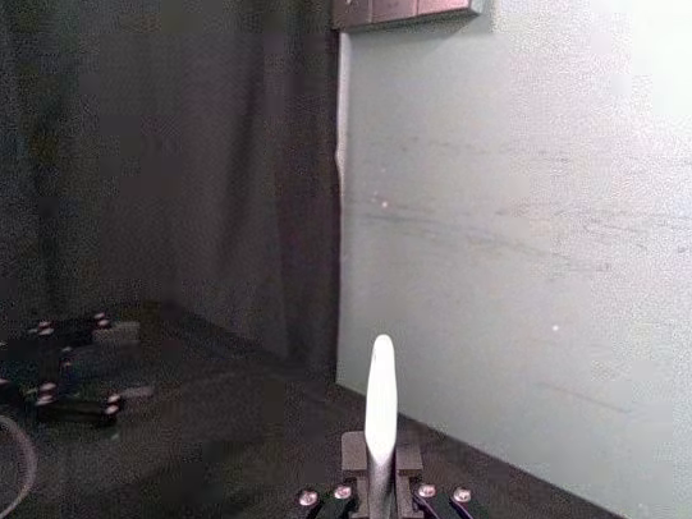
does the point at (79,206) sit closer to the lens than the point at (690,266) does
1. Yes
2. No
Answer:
2.
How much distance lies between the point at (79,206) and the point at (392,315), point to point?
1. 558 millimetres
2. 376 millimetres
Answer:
1.
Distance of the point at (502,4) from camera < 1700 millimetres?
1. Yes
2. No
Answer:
1.
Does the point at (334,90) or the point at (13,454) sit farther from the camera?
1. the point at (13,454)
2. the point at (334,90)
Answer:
2.
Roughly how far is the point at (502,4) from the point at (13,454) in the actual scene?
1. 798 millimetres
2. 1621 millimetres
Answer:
1.
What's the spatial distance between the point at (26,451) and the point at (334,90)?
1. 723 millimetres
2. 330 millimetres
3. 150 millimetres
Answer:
1.
